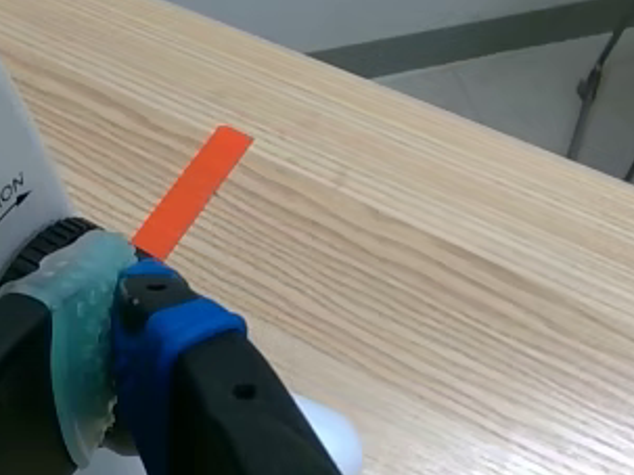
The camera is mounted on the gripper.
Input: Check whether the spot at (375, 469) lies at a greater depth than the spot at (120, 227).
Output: Nope
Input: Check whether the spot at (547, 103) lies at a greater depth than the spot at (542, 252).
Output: Yep
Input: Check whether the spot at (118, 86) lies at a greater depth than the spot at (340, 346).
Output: Yep
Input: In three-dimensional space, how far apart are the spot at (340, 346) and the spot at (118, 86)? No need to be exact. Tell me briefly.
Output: Estimated: 19 centimetres.
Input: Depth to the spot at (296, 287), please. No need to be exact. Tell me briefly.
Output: Maybe 38 centimetres.
